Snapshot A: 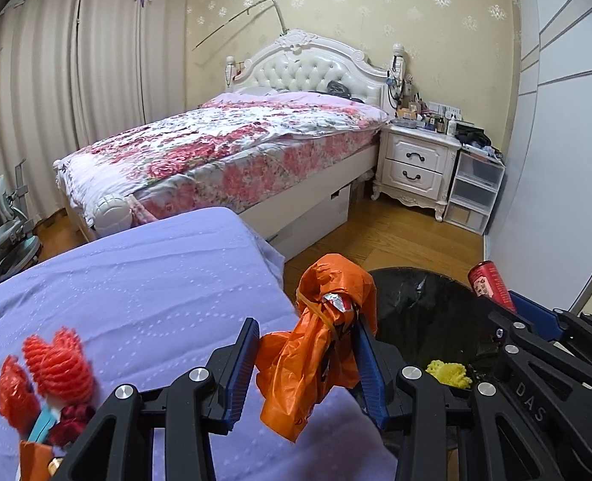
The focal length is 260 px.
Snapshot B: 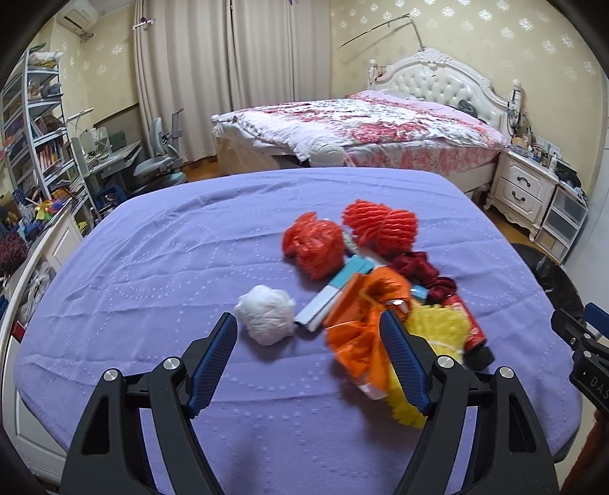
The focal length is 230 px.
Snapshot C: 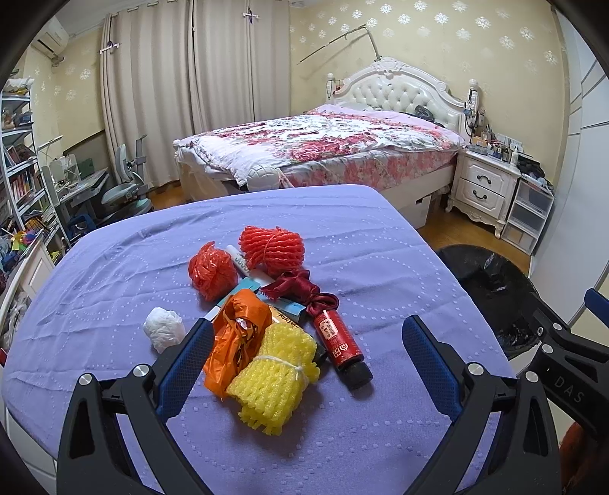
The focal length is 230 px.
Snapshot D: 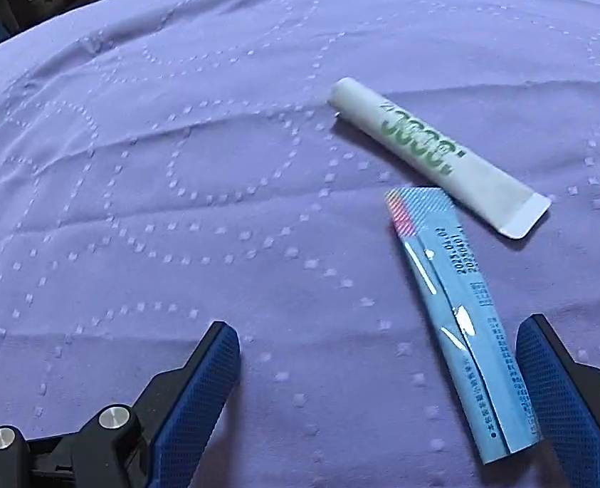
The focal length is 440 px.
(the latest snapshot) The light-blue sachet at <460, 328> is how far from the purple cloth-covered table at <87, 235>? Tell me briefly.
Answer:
Roughly 14.6 centimetres.
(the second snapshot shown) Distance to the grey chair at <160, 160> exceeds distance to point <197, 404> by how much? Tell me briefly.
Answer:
Around 170.7 centimetres, I think.
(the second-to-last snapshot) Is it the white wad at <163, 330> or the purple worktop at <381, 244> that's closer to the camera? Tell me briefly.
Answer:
the white wad
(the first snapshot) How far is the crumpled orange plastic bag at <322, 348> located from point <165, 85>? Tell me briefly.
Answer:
They're about 333.0 centimetres apart.
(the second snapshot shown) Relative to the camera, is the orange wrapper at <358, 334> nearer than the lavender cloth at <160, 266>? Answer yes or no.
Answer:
Yes.
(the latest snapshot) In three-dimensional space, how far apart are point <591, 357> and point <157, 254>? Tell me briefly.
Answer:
Approximately 14.8 centimetres.
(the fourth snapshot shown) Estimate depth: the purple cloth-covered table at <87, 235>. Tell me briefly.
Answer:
Around 16.8 centimetres.
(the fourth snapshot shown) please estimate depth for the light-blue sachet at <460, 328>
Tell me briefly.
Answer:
It's 11.0 centimetres away.
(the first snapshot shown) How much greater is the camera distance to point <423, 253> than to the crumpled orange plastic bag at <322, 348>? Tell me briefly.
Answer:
About 122.9 centimetres further away.
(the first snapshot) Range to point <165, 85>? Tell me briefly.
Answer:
I'd estimate 238.0 centimetres.
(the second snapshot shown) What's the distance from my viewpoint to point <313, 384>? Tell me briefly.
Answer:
It's roughly 14.8 centimetres from the lens.
